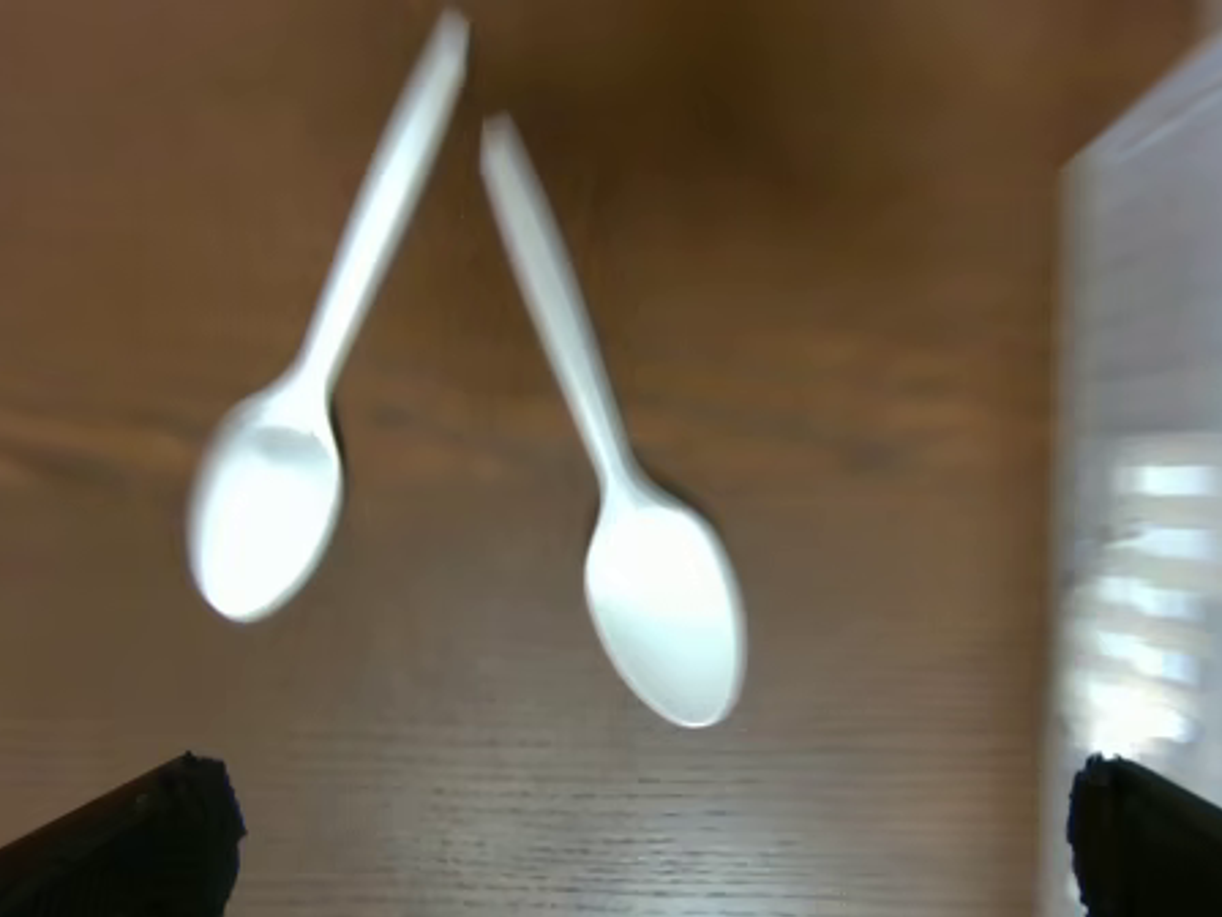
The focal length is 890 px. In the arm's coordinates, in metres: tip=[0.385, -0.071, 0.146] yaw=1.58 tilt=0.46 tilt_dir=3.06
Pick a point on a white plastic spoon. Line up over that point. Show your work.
White plastic spoon: at (658, 577)
Where the gripper would land: (615, 613)
Error right in the image ≈ 0.012 m
Error up in the image ≈ 0.011 m
Image right, in the arm's axes = (cos(yaw), sin(yaw)) = (cos(1.58), sin(1.58)) = (-0.009, 1.000)
Image up, in the arm's axes = (-sin(yaw), cos(yaw)) = (-1.000, -0.009)
Move = error right × image right + error up × image up = 0.012 × (-0.009, 1.000) + 0.011 × (-1.000, -0.009) = (-0.011, 0.012) m
New position = tip + move = (0.385, -0.071) + (-0.011, 0.012) = (0.374, -0.059) m
Length of the move = √((-0.011)² + 0.012²) = 0.016 m
Lined up to begin with (within 0.02 m)? 0.016 < 0.02, so yes
